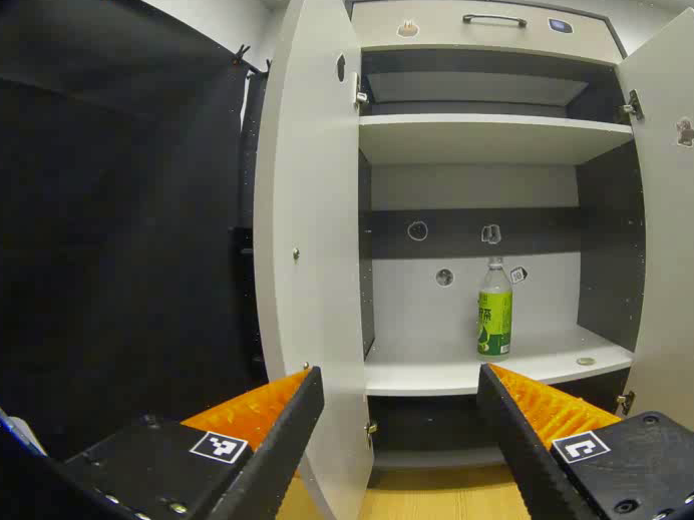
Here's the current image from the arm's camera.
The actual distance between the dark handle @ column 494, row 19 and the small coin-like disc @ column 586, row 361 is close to 675 mm.
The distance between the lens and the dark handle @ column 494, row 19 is 337 mm.
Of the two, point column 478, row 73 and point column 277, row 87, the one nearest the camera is point column 277, row 87.
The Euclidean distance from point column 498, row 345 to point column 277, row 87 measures 521 mm.
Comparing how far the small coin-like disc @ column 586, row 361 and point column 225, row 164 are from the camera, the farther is point column 225, row 164.
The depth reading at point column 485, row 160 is 585 mm.
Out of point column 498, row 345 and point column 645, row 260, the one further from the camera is point column 498, row 345.
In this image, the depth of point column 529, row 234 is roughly 614 mm.
